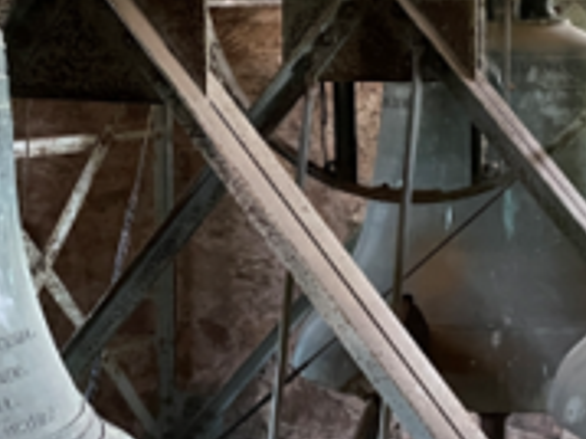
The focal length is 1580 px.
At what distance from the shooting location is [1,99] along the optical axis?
134 cm

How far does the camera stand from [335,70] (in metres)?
2.65

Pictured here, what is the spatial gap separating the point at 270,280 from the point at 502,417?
77.5 inches

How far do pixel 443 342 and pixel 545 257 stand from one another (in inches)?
9.7

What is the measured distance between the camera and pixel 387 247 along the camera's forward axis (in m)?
3.06

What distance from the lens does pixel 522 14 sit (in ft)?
10.2

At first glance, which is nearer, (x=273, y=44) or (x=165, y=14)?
(x=165, y=14)

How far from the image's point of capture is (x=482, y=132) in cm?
270

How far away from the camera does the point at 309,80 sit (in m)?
2.51

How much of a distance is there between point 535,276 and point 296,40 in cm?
70

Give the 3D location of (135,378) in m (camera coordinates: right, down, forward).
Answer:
(-0.53, 0.54, 5.32)

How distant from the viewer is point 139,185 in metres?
4.86

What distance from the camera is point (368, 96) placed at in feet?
16.2

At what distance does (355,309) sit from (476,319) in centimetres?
121

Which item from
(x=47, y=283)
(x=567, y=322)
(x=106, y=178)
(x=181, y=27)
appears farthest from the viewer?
(x=106, y=178)

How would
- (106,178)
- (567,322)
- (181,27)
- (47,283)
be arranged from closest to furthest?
1. (181,27)
2. (567,322)
3. (47,283)
4. (106,178)

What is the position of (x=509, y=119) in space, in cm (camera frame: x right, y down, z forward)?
(37, -17, 269)

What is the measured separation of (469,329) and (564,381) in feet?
3.41

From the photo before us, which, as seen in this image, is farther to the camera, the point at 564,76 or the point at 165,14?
the point at 564,76

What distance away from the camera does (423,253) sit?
9.99ft

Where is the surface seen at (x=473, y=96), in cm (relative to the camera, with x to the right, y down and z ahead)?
(30, -20, 264)

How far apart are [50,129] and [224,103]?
328 centimetres
